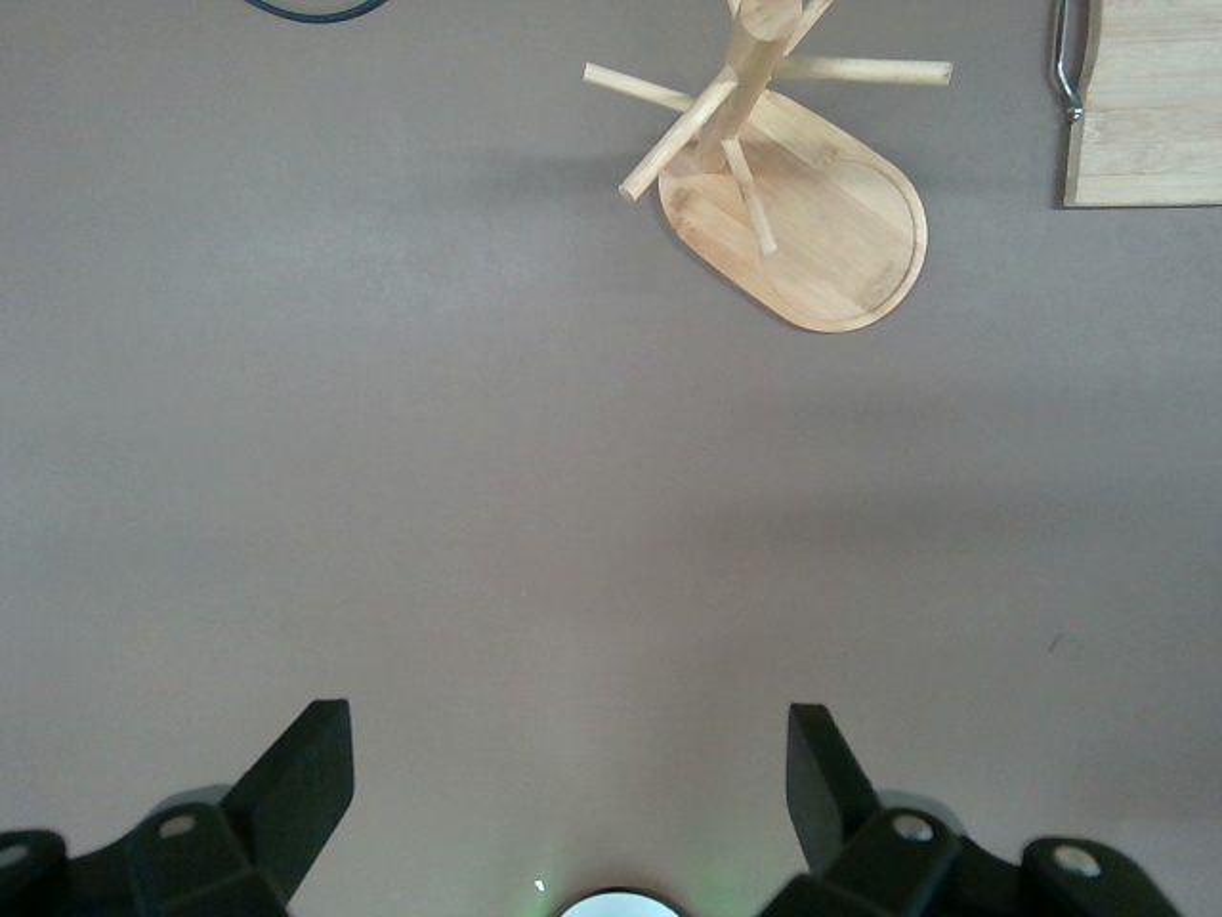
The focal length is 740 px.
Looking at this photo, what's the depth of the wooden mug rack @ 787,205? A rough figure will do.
22 inches

